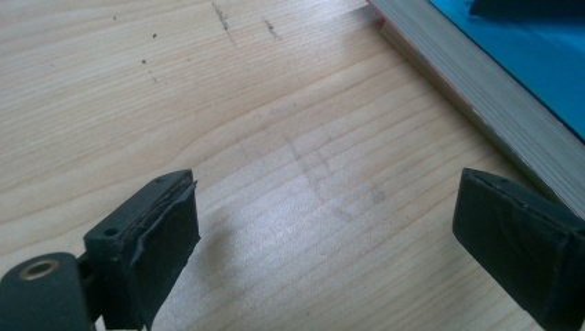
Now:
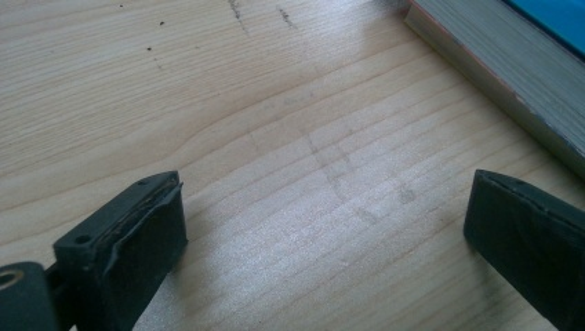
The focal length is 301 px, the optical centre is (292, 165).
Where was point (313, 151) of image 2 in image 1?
[296, 157]
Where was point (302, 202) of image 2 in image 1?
[287, 203]
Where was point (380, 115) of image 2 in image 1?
[356, 123]
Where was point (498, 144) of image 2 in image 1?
[460, 148]
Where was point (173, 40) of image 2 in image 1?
[166, 53]
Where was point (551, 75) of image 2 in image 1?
[499, 91]
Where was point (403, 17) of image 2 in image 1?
[379, 28]
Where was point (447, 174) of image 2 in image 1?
[414, 176]
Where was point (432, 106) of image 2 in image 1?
[403, 114]
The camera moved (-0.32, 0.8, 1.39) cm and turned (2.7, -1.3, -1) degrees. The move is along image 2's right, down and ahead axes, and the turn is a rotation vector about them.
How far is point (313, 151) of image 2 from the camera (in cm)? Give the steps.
In image 1: (296, 157)
Lens distortion: small
Corrected for the turn = (296, 157) rotated by (-2.7, 1.3, 1) degrees = (303, 171)
Shift in y = 171 − 151 = 20 px
Pixels from centre = 171 − 165 = 6 px
Depth = (focal length × move down − pixels from centre × move ahead) / shift = (301 × 0.8 − 6 × 1.39) / 20 = (240.8 − 8.34) / 20 = 232.46 / 20 = 11.6 cm
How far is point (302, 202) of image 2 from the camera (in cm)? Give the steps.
In image 1: (287, 203)
Lens distortion: small
Corrected for the turn = (287, 203) rotated by (-2.7, 1.3, 1) degrees = (293, 217)
Shift in y = 217 − 202 = 15 px
Pixels from centre = 217 − 165 = 52 px
Depth = (focal length × move down − pixels from centre × move ahead) / shift = (301 × 0.8 − 52 × 1.39) / 15 = (240.8 − 72.28) / 15 = 168.52 / 15 = 11.2 cm
